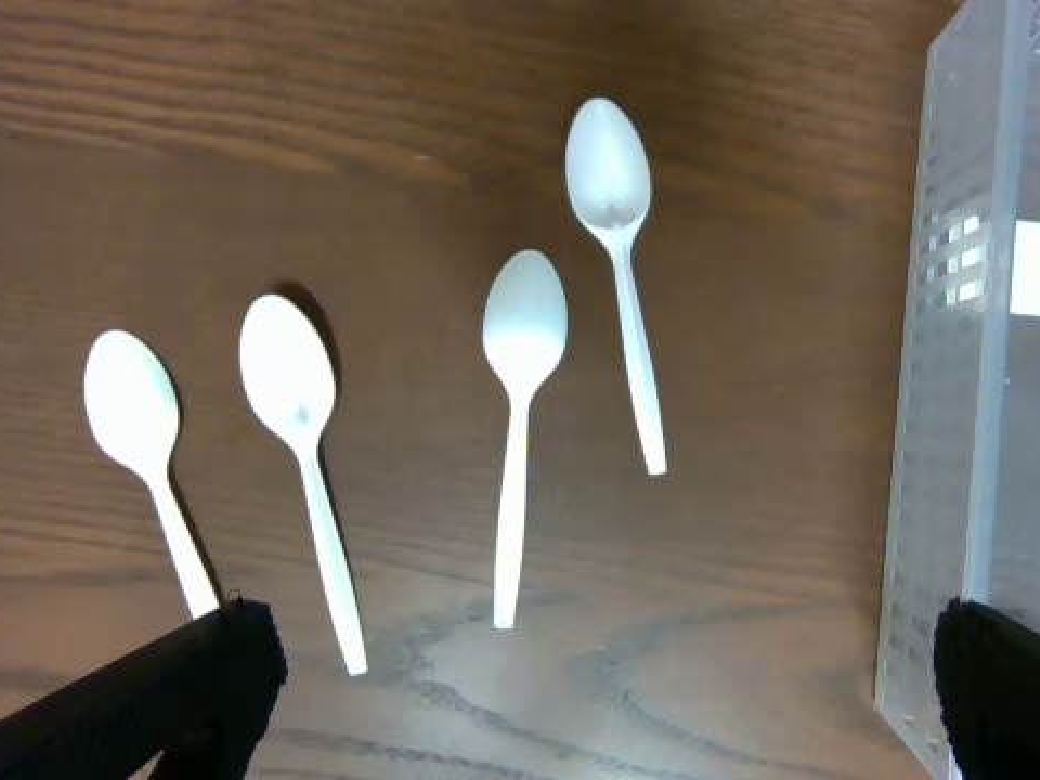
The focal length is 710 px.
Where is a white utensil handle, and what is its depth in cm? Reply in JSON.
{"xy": [341, 596], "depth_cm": 30.9}
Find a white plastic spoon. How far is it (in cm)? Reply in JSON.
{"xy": [523, 317], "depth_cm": 31.5}
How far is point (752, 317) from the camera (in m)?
0.327
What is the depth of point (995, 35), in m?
0.264
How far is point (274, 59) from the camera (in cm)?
31.8
